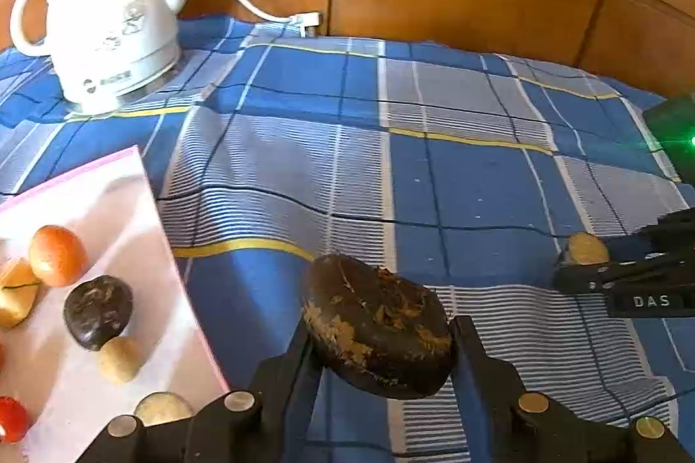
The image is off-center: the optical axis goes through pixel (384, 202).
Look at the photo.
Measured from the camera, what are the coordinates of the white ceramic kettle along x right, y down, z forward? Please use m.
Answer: [-0.258, -0.169, 0.285]
